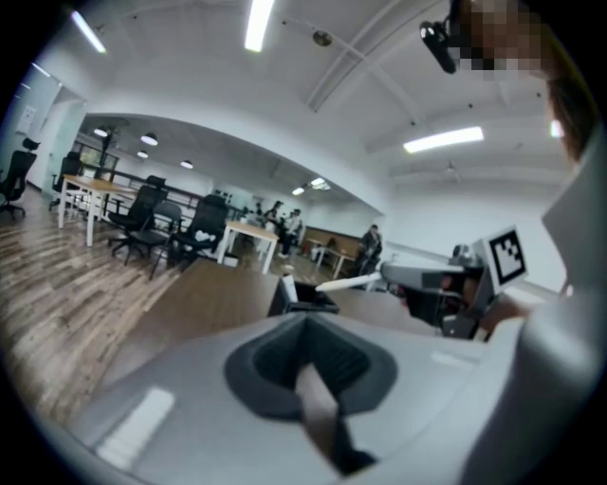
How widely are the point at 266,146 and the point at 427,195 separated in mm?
3428

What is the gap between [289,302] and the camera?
0.19 meters

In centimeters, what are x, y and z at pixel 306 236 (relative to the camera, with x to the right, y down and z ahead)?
(7.3, -25.6, 556.0)

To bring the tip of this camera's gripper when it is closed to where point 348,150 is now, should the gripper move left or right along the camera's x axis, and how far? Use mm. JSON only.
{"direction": "right", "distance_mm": 914}

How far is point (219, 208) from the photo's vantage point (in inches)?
77.02

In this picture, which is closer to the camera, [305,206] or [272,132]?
[272,132]

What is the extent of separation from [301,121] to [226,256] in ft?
8.87

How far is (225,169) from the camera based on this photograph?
4211mm

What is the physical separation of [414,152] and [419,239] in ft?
5.95

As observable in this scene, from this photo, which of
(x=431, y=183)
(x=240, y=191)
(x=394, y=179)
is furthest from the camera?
(x=240, y=191)

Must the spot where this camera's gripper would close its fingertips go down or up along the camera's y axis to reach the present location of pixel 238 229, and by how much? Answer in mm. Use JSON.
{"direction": "up", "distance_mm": 234}

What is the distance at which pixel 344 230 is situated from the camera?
15.509ft

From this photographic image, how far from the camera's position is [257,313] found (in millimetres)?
317

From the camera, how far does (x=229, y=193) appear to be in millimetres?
4432

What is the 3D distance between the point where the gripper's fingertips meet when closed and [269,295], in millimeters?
363

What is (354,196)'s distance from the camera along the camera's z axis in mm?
2907

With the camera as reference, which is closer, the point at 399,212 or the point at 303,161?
the point at 303,161

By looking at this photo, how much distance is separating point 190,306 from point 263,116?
2.92 m

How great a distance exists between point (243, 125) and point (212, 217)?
62.95 inches

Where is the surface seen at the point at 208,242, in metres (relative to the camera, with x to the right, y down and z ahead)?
(-1.223, 0.001, 1.604)

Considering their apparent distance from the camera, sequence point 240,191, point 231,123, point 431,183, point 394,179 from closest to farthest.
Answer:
point 231,123 < point 431,183 < point 394,179 < point 240,191

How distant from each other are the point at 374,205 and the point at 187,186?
5868mm

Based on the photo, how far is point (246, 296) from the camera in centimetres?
36.9

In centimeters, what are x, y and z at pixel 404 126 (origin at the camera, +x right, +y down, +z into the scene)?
(178.2, -209.3, 181.4)

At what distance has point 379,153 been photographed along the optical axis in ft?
8.82

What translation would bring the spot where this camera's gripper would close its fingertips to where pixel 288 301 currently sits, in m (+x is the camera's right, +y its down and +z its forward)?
(-0.031, 0.029, 0.081)

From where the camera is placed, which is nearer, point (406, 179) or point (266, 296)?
point (266, 296)
